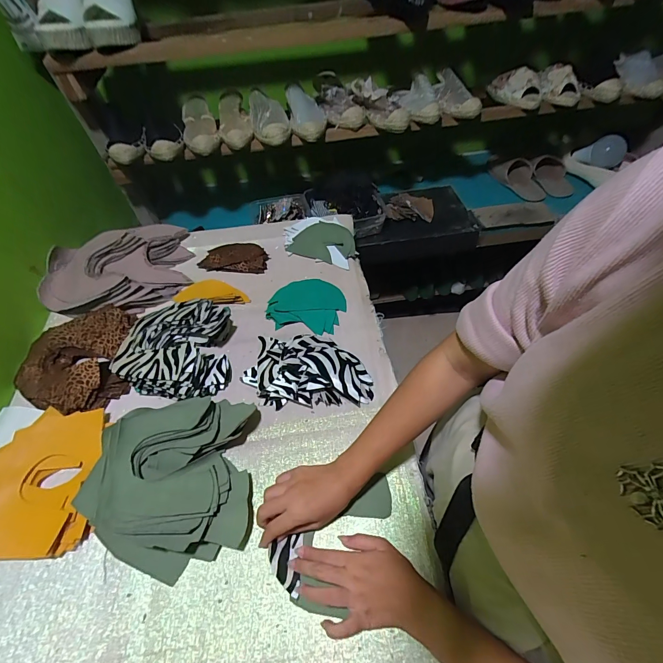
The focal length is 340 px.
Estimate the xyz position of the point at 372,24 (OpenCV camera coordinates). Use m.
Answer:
(0.075, -0.561, 0.625)

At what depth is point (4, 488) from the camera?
1.483 ft

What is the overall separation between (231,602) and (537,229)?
1.057 meters

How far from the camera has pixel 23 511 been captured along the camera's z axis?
1.418 feet

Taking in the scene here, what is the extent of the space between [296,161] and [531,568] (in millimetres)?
1120

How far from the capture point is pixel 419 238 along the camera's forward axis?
0.911m

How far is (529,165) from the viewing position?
1048 mm

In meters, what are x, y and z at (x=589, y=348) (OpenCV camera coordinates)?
(0.151, 0.010, 0.200)

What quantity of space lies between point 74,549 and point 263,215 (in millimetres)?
810

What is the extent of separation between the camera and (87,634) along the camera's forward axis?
1.260 ft

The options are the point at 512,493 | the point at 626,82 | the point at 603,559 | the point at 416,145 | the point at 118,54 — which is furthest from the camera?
the point at 416,145

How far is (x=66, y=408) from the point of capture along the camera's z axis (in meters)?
0.524

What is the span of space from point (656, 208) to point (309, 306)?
1.627ft

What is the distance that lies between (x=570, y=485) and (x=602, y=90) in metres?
1.007

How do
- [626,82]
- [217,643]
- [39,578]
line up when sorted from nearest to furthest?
[217,643], [39,578], [626,82]

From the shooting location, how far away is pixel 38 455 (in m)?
0.480

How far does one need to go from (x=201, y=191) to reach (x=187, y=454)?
978 millimetres

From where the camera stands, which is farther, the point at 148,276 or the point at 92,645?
the point at 148,276

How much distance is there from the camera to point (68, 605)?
400 millimetres

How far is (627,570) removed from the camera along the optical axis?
17.3 cm

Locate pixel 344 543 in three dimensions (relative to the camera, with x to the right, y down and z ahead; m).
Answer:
(0.015, 0.258, 0.418)

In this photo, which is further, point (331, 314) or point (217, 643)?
point (331, 314)

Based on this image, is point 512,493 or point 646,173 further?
point 512,493
